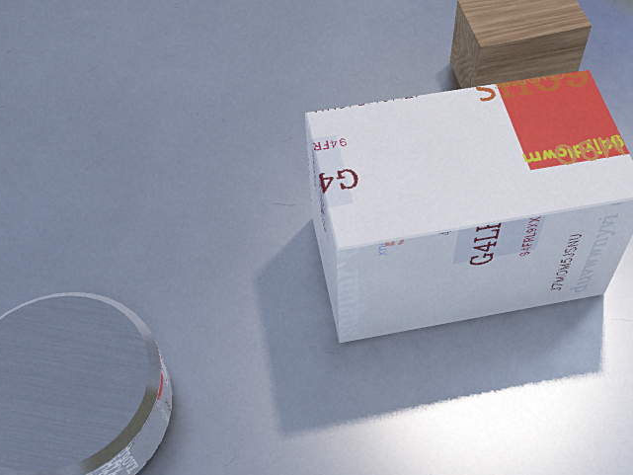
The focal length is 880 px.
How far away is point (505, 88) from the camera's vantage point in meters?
0.381

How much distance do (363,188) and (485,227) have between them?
0.167ft

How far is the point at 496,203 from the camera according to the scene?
1.138ft

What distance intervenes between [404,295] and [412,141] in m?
0.066

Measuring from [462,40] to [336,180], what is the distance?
6.14 inches

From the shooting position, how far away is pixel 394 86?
491 mm

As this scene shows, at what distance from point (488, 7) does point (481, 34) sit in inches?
0.81

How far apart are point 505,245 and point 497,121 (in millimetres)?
54

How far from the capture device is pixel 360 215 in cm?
34.6

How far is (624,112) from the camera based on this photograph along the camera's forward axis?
476mm

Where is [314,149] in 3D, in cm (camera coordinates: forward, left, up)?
(36.6, 0.1, 3.7)

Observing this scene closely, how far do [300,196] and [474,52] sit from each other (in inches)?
4.62

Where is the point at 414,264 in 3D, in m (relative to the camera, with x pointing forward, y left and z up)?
(0.357, -0.040, -0.011)

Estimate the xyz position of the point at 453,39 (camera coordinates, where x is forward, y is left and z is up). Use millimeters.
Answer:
(483, -76, 110)

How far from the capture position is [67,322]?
0.376m

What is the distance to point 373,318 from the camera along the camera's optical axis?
0.390 m

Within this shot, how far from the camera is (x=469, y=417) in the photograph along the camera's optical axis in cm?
38.2

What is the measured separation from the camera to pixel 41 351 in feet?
1.211
